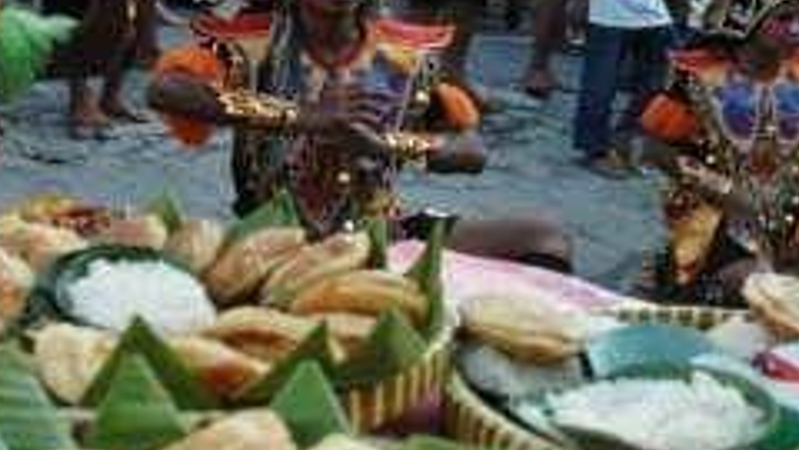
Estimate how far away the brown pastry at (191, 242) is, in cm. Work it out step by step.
Edge pixels: (214, 220), (182, 265)
Actual size ≈ 6.1 cm
Size in the image = √((214 − 182)² + (265 − 220)²) = 55 px
Focal length ≈ 1840 px
Distance from the camera = focal length × actual size / size in the image = 1840 × 6.1 / 55 = 204.1 cm
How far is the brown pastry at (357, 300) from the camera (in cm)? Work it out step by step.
Edge pixels: (292, 297), (428, 306)
Actual size ≈ 13.7 cm
Size in the image = √((428 − 292)² + (306 − 297)²) = 136 px
Distance from the camera = focal length × actual size / size in the image = 1840 × 13.7 / 136 = 185.4 cm
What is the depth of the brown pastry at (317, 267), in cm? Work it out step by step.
Edge pixels: (258, 295), (369, 240)
Actual size ≈ 13.1 cm
Size in the image = √((369 − 258)² + (295 − 240)²) = 124 px
Distance from the camera = focal length × actual size / size in the image = 1840 × 13.1 / 124 = 194.4 cm
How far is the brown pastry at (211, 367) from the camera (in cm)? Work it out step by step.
Edge pixels: (164, 338), (256, 380)
Actual size ≈ 8.9 cm
Size in the image = √((256 − 164)² + (380 − 338)²) = 101 px
Distance from the camera = focal length × actual size / size in the image = 1840 × 8.9 / 101 = 162.1 cm
